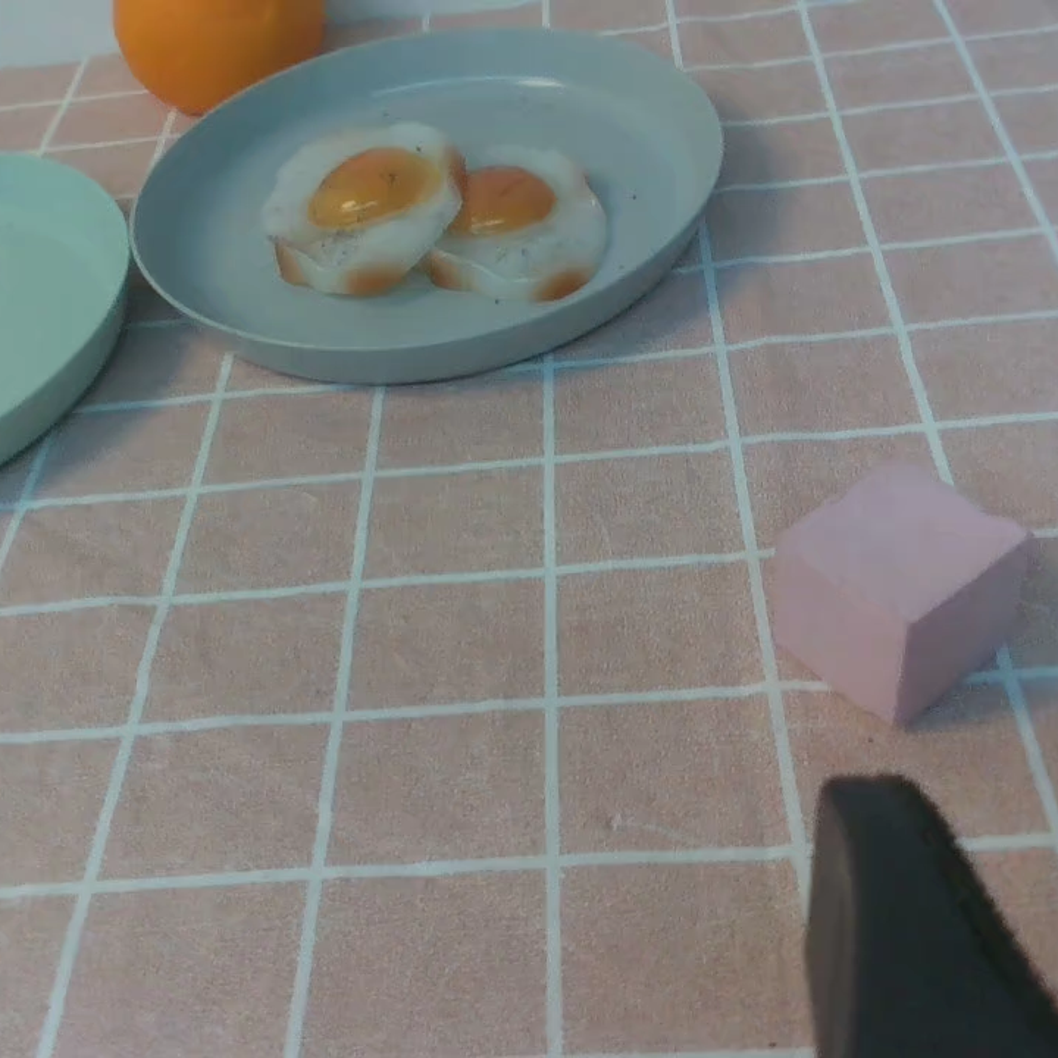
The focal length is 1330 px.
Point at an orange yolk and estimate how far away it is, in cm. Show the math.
Position in the image: (385, 178)
Opposite edges: (307, 209), (433, 163)
Span in the image = √((433 - 307)² + (209 - 163)²) = 134 px
Physical span ≈ 4.3 cm
Distance from the camera = focal length · physical span / span in the image = 1330 · 4.3 / 134 = 42.7 cm
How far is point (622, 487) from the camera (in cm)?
33.4
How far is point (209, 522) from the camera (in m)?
0.347
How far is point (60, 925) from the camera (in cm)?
26.9
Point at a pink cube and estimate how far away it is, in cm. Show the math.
Position in the image: (901, 563)
Opposite edges: (792, 527), (996, 649)
Span in the image = √((996 - 792)² + (649 - 527)²) = 238 px
Physical span ≈ 4.9 cm
Distance from the camera = focal length · physical span / span in the image = 1330 · 4.9 / 238 = 27.4 cm
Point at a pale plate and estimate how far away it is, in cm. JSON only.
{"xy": [575, 93], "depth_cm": 46.7}
